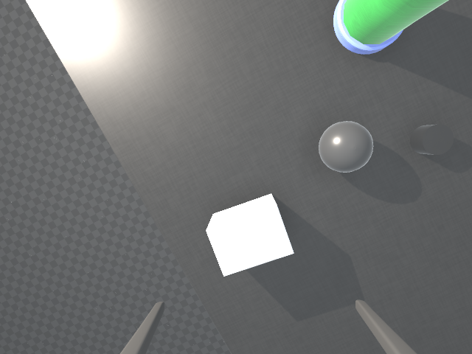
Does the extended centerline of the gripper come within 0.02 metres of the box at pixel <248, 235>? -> No.
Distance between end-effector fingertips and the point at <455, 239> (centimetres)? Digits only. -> 41.2
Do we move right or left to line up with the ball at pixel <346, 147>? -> right
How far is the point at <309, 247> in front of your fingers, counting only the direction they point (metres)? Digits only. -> 0.271
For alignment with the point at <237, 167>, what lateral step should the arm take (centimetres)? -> left: 1.2
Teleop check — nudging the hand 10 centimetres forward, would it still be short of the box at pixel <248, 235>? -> Yes.
